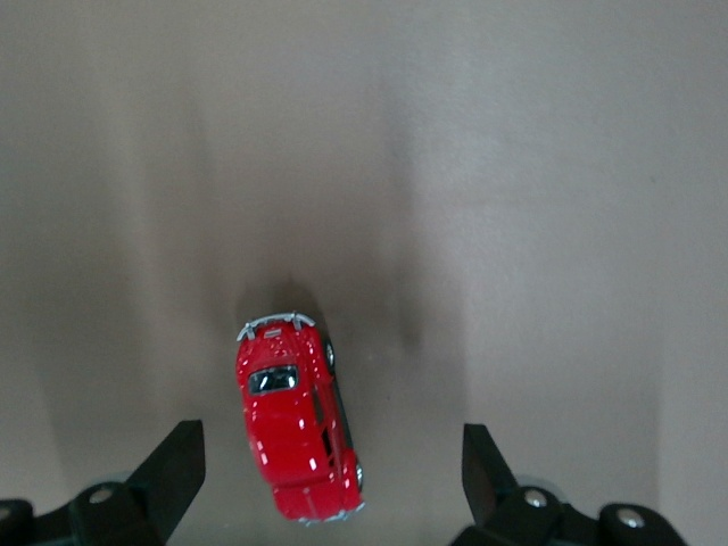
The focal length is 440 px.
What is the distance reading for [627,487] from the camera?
0.769 feet

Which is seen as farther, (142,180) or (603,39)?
(142,180)

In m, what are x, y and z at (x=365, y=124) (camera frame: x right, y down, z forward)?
(-0.001, -0.070, 0.205)

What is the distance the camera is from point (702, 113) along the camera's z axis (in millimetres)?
196

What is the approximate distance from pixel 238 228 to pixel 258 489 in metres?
0.15

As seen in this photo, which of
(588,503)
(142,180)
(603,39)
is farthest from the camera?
(588,503)

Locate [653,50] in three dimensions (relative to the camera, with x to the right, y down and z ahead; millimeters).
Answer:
(126, -99, 192)

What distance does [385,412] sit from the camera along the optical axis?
0.23m

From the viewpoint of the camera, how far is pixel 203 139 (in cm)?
21.0

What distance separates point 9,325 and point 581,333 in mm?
300

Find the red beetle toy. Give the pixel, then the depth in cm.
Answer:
(296, 427), 19.7 cm

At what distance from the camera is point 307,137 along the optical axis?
8.15 inches

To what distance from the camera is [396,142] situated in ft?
0.67

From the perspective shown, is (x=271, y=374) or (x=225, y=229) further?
(x=225, y=229)

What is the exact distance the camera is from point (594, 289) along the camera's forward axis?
0.704ft

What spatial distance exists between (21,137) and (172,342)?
0.12 metres

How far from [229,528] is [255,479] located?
0.04 meters

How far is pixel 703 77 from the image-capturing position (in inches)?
7.61
